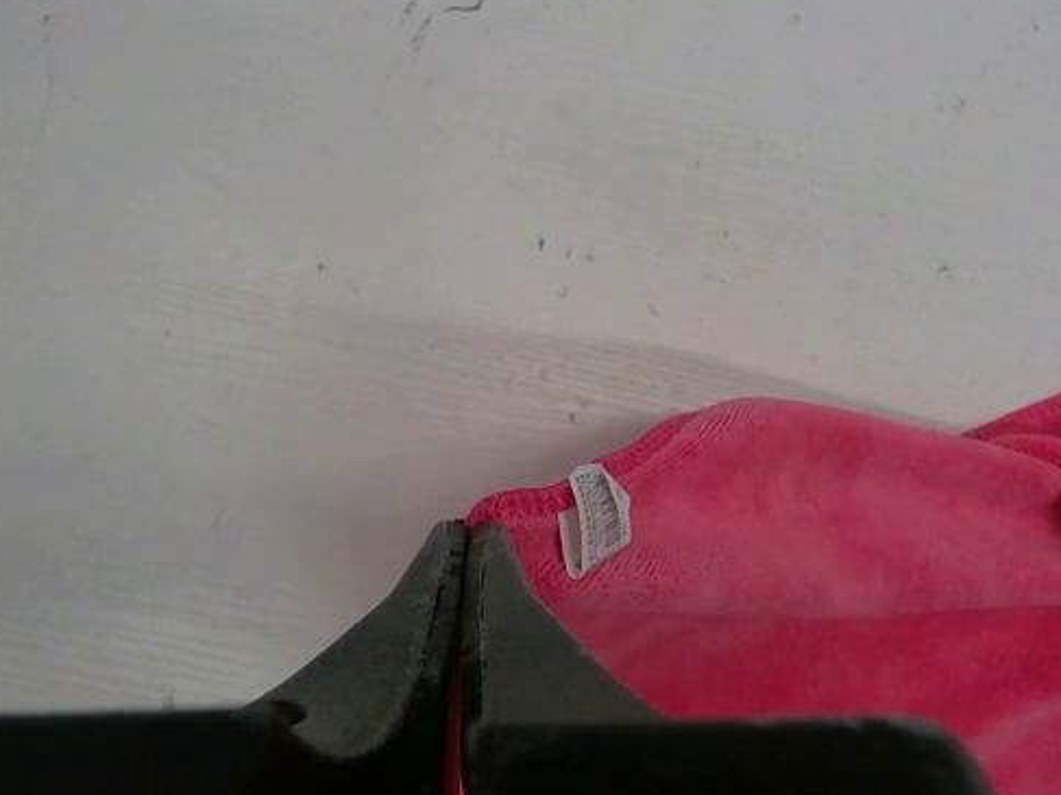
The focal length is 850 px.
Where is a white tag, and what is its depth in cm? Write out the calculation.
Location: (598, 530)
Edge pixels: (594, 465), (594, 567)
Size in pixels = 567 - 465 = 102 px
True size ≈ 3.5 cm
Depth = focal length * true size / size in pixels = 850 * 3.5 / 102 = 29.2 cm
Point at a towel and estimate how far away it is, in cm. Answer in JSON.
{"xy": [994, 582], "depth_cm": 30.5}
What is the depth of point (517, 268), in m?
0.30
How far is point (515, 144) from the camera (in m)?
0.30
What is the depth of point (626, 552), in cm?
28.9
